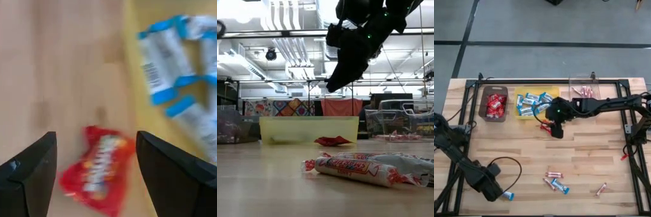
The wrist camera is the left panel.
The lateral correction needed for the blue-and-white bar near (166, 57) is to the right.
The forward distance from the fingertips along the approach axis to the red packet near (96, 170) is 7cm.
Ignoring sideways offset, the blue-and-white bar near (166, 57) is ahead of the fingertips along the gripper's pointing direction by 15cm.
